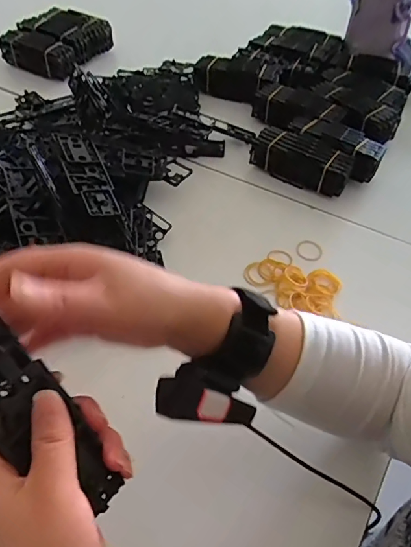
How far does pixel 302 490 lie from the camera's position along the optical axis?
378 mm

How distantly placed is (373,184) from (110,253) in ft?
1.531

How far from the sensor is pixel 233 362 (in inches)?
11.73

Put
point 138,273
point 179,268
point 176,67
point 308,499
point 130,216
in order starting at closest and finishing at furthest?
point 138,273 < point 308,499 < point 130,216 < point 179,268 < point 176,67

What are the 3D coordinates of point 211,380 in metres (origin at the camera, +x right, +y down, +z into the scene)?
(0.004, 0.072, 0.299)

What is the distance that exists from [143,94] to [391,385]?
0.550 meters

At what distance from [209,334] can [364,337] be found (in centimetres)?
12.6

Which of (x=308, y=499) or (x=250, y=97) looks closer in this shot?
(x=308, y=499)

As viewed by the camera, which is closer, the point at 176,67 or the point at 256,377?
the point at 256,377

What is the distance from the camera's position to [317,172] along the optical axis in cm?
59.3

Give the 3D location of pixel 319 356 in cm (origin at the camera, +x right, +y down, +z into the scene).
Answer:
(8.1, 6.0, 32.1)

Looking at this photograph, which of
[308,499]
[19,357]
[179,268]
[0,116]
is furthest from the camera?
[0,116]

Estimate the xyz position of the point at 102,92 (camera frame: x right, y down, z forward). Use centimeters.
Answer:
(-14.7, -25.4, 68.0)

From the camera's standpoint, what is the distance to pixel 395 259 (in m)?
0.588

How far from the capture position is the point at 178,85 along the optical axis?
2.423ft

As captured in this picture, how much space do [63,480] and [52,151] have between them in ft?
1.356

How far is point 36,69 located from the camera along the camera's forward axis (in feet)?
2.569

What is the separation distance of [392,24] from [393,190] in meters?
0.308

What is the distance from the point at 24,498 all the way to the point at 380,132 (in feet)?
2.031

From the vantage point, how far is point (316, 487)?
0.376 metres

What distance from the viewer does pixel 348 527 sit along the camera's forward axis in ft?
1.183

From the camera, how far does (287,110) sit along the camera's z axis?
676 mm
